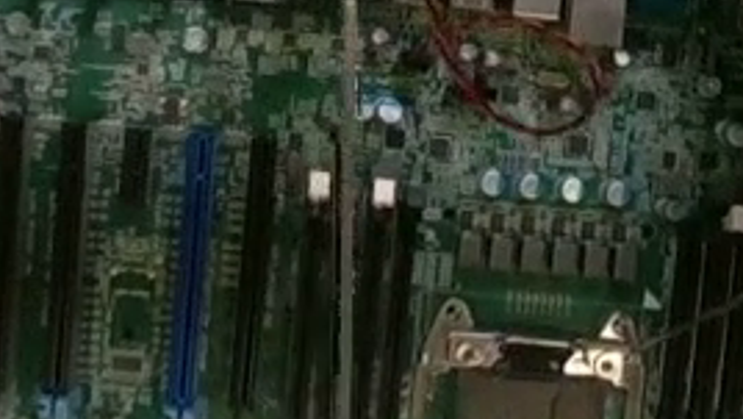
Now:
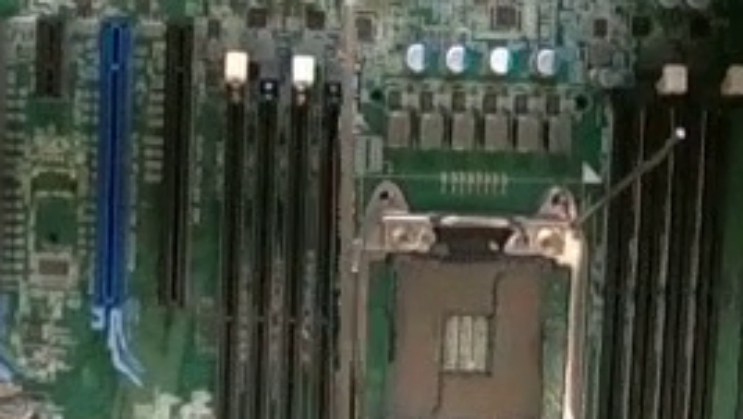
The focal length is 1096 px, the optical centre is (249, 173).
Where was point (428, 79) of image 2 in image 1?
[500, 201]
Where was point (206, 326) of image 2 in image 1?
out of view
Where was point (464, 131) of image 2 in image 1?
[532, 254]
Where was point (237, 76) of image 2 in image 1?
[319, 193]
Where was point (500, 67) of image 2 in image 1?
[572, 196]
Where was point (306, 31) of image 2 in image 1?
[385, 149]
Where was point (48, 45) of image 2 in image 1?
[136, 152]
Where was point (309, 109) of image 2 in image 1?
[385, 226]
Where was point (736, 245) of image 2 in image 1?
out of view
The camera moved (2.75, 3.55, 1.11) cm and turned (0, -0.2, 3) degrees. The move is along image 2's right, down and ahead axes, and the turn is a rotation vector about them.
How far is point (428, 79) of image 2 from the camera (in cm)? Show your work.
Same point in image 1: (500, 201)
Lens distortion: small
Corrected for the turn = (500, 201) rotated by (0, 0.2, -3) degrees = (505, 188)
Disparity in y = 188 - 79 = 109 px
Pixels from centre = 188 - 173 = 15 px
Depth = (focal length * move down - pixels from centre * move ahead) / disparity = (1096 * 3.55 - 15 * 1.11) / 109 = (3890.8 - 16.65) / 109 = 3874.15 / 109 = 35.5 cm
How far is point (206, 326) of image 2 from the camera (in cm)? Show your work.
Same point in image 1: out of view, so can't triangulate
Depth by eye: about 35.8 cm
